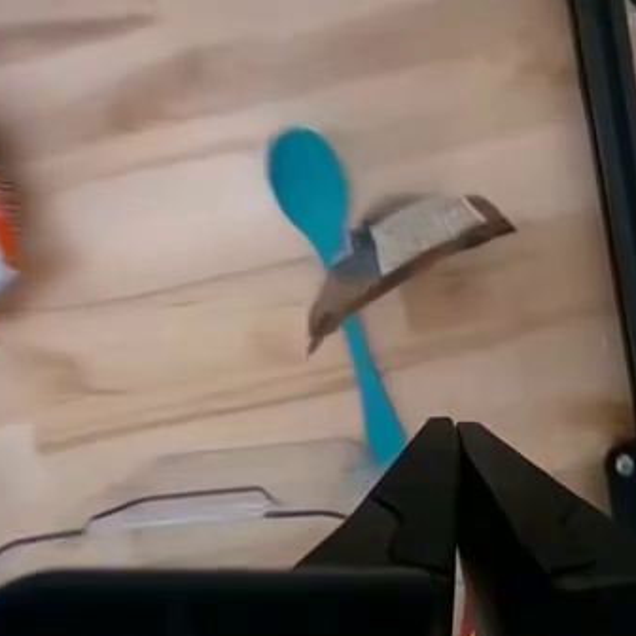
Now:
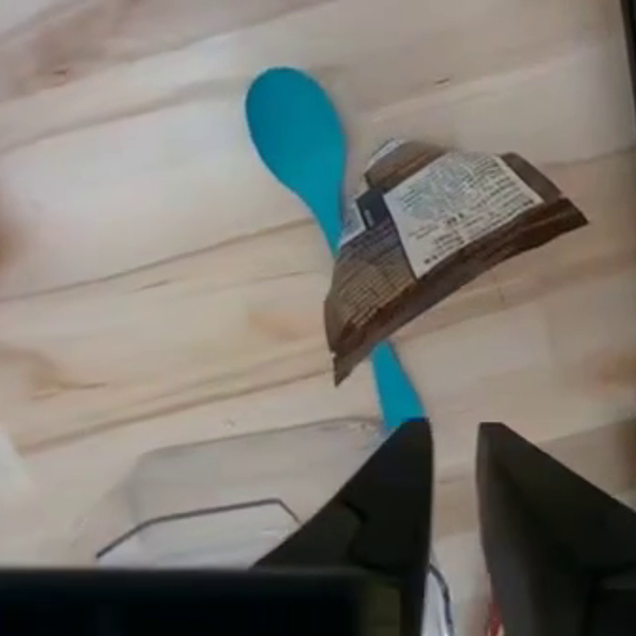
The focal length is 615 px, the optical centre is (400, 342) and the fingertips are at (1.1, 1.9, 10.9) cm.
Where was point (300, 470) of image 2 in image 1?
[288, 483]
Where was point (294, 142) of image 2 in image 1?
[306, 191]
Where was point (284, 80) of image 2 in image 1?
[303, 140]
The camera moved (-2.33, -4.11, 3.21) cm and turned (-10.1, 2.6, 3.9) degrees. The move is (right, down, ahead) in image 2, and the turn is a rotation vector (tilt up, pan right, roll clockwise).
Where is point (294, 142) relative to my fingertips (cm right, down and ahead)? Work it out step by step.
Match in image 1: (306, 191)
Lens distortion: small
Corrected for the turn = (306, 191) rotated by (10.1, -2.6, -3.9) degrees = (256, 76)
Disparity in y = 76 - 142 = -66 px
Pixels from centre = 76 - 342 = -266 px
Depth = (focal length · move down - pixels from centre · move ahead) / disparity = (615 · (-4.11) - (-266) · 3.21) / (-66) = (-2527.65 - (-853.86)) / (-66) = -1673.79 / (-66) = 25.4 cm
Right of the camera = (x - centre x) · depth / focal length = (294 - 400) · 25.4 / 615 = -4.4 cm
Down from the camera = (y - centre y) · depth / focal length = (142 - 342) · 25.4 / 615 = -8.3 cm
Offset = (right, down, depth) - fingertips = (-4.4, -8.3, 25.4) - (1.1, 1.9, 10.9) = (-5.5, -10.2, 14.5) cm
Is that point where the fingertips would close? no
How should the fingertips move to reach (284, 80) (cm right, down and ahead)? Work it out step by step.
Match in image 1: (303, 140)
Lens distortion: small
Corrected for the turn = (303, 140) rotated by (10.1, -2.6, -3.9) degrees = (247, 18)
Disparity in y = 18 - 80 = -62 px
Pixels from centre = 18 - 342 = -324 px
Depth = (focal length · move down - pixels from centre · move ahead) / disparity = (615 · (-4.11) - (-324) · 3.21) / (-62) = (-2527.65 - (-1040.04)) / (-62) = -1487.61 / (-62) = 24.0 cm
Right of the camera = (x - centre x) · depth / focal length = (284 - 400) · 24.0 / 615 = -4.5 cm
Down from the camera = (y - centre y) · depth / focal length = (80 - 342) · 24.0 / 615 = -10.2 cm
Offset = (right, down, depth) - fingertips = (-4.5, -10.2, 24.0) - (1.1, 1.9, 10.9) = (-5.6, -12.1, 13.1) cm
Is that point where the fingertips would close? no
